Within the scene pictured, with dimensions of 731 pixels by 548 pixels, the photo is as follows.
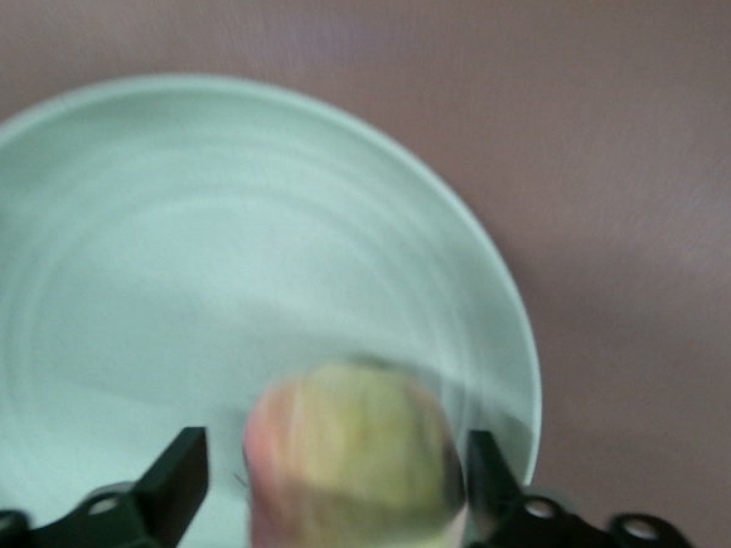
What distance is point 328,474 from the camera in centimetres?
13.5

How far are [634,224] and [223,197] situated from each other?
147mm

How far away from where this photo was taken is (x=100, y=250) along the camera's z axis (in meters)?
0.178

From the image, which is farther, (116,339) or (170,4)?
(116,339)

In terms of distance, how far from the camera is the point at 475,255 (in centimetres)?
15.4

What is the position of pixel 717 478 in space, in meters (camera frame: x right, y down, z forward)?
(0.142, 0.082, 0.193)

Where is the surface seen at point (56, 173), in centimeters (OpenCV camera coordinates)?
(-10.4, -3.4, 16.3)

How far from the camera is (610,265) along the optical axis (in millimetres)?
176

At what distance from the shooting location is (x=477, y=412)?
0.177 meters

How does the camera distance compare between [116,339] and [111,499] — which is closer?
[111,499]

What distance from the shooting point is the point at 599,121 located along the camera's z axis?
165mm

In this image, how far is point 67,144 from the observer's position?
156 millimetres

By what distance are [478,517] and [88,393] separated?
0.498 feet

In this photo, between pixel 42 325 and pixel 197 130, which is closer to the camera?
pixel 197 130

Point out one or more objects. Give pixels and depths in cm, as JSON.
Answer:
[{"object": "green plate", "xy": [219, 253], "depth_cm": 17.7}, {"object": "peach", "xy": [352, 468], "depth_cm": 13.4}]

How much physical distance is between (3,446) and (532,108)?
9.28 inches

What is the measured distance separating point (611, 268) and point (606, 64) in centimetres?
7.1

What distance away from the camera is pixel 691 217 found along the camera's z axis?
0.171 metres
